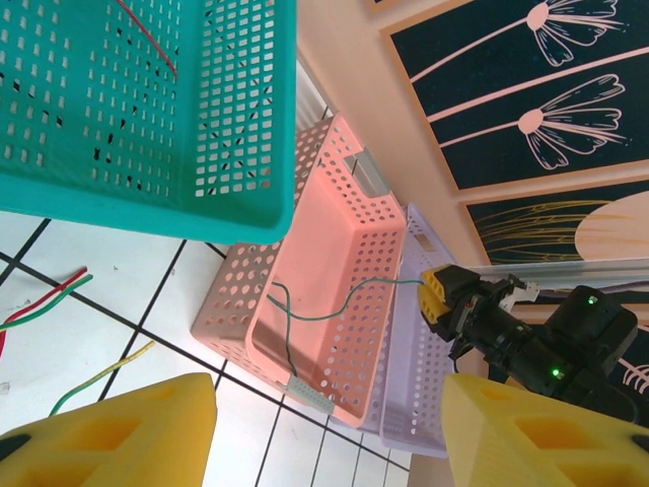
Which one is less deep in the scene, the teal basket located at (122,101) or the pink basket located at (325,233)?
the teal basket
